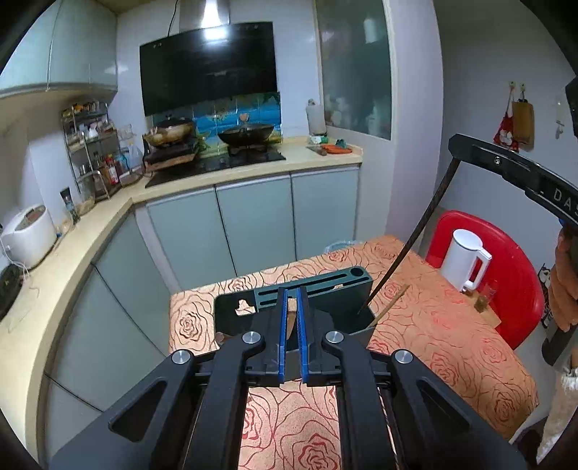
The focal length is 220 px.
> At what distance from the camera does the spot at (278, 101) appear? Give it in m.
1.291 m from the camera.
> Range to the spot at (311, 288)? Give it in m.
I'd estimate 0.276 m.
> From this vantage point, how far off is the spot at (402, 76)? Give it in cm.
61.9 cm, roughly.
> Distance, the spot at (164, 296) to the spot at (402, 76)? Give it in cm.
159.6 cm or so.
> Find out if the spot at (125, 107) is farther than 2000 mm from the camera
no
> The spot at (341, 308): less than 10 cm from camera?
no
